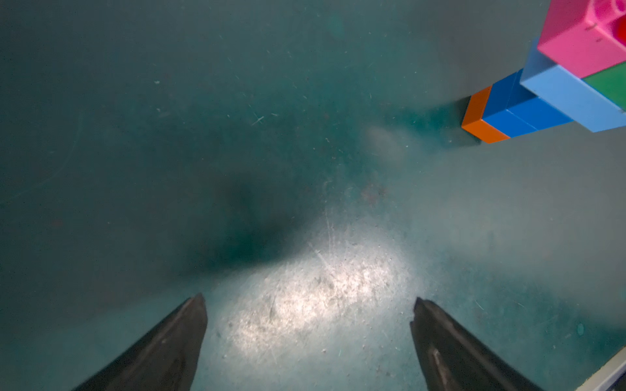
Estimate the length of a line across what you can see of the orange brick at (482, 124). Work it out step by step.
Physical span ≈ 4.0 cm
Opposite edges: (472, 96), (489, 143)
Span in pixels = √((489 - 472)² + (143 - 96)²) = 50 px
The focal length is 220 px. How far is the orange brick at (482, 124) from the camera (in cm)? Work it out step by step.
Distance = focal length · physical span / span in pixels = 220 · 4.0 / 50 = 17.6 cm
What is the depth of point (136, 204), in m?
0.123
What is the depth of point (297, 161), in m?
0.149
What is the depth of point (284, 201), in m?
0.146
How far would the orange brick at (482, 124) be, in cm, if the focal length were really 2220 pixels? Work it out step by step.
Distance = focal length · physical span / span in pixels = 2220 · 4.0 / 50 = 177.6 cm
